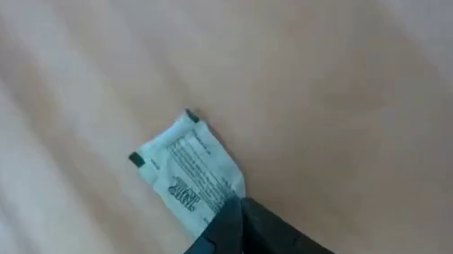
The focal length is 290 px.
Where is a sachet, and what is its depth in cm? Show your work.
Location: (189, 171)
Edge pixels: (161, 198), (222, 148)
Apparent size = √((222 - 161)² + (198 - 148)²) = 79 px
Physical size ≈ 3.2 cm
Distance from the camera = focal length · physical size / apparent size = 290 · 3.2 / 79 = 11.7 cm
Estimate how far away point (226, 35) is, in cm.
10.2
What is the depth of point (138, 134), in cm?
11.7
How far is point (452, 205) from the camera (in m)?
0.088
